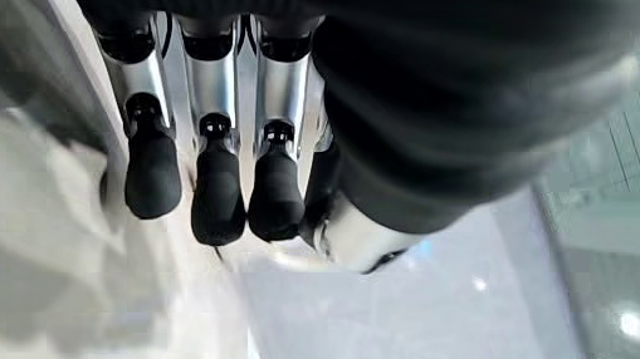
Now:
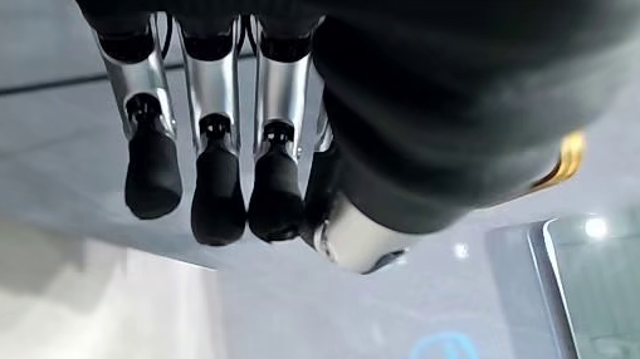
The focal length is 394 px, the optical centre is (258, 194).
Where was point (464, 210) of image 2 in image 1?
on the gripper
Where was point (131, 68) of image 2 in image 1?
on the gripper
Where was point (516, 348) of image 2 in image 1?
hidden
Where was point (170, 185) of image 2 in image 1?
on the gripper
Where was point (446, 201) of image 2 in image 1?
on the gripper
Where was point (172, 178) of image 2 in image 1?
on the gripper
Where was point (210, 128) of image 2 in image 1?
on the gripper
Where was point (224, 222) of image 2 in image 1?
on the gripper
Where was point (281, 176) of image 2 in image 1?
on the gripper
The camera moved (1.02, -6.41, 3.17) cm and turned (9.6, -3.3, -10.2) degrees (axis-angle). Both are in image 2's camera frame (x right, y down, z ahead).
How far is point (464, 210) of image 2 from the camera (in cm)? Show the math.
Match in image 1: it moves with the camera, so can't triangulate
Estimated depth ≈ 7.1 cm
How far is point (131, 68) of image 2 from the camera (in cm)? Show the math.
Match in image 1: it moves with the camera, so can't triangulate
Estimated depth ≈ 11.5 cm
